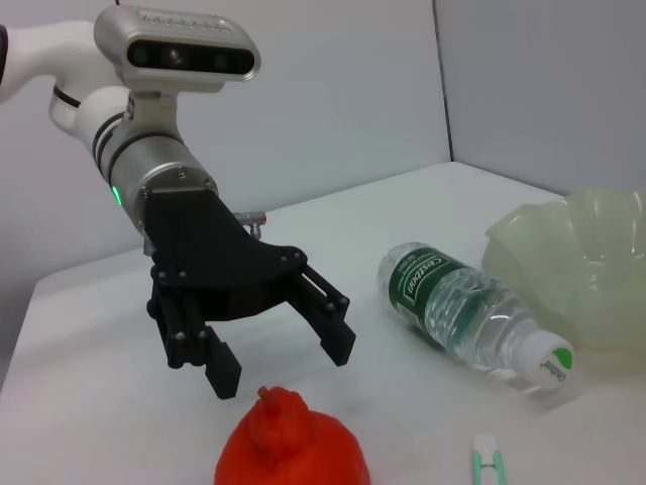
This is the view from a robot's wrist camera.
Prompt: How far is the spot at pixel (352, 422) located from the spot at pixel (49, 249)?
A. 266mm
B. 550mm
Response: B

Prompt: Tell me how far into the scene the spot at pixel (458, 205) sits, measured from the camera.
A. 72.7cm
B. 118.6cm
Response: A

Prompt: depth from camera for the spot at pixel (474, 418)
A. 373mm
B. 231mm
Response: A

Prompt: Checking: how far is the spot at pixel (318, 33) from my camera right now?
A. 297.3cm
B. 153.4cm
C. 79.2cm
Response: C

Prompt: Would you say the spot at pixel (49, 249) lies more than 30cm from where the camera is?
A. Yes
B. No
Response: A

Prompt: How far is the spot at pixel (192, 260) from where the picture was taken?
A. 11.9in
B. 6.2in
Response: A

